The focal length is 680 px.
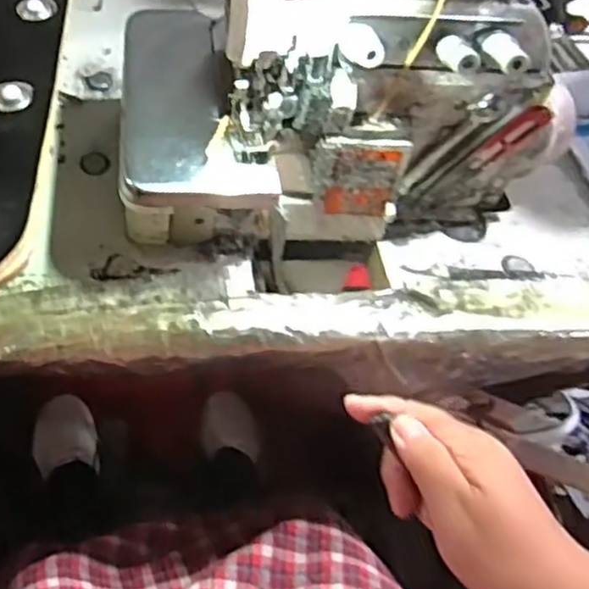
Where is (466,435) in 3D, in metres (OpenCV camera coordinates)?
(0.085, 0.068, 0.406)

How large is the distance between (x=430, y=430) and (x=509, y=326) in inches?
7.86

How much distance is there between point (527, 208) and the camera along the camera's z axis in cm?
64.9

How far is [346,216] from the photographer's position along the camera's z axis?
1.866 ft

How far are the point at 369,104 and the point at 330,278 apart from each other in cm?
20.8

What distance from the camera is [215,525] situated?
779 mm

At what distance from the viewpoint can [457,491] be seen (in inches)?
15.06

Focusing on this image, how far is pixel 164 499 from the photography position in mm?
1134

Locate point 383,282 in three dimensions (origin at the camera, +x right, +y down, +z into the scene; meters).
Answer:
(0.066, -0.016, 0.583)

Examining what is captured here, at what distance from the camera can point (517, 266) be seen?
0.613m

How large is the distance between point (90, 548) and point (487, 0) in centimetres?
59.6

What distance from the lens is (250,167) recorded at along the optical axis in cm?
48.9

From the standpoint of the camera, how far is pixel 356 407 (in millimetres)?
437

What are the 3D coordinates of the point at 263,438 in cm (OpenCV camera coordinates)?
(-6.1, 21.3, 114.6)

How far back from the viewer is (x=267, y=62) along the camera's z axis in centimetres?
46.7
